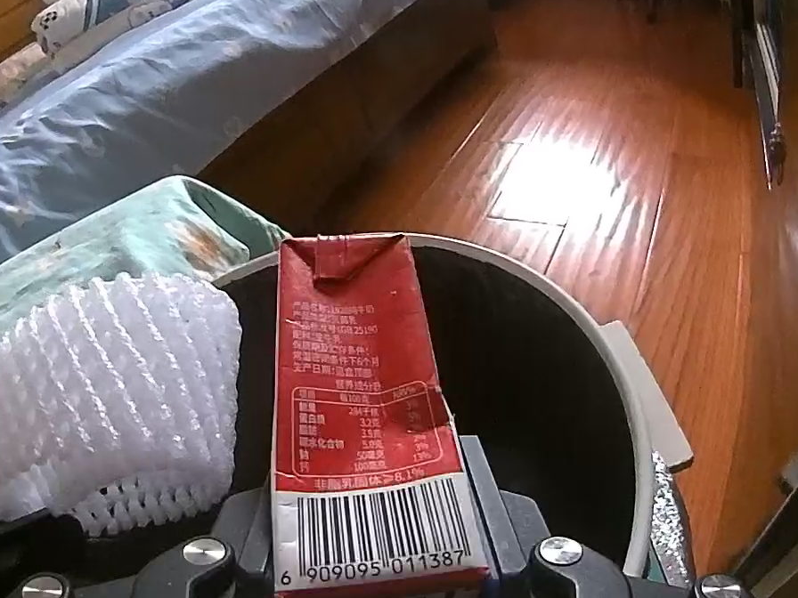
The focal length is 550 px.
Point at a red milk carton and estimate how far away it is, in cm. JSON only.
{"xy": [375, 513], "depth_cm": 8.1}
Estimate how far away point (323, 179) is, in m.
1.146
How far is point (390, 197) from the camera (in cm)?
121.6
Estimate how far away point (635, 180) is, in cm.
100.6
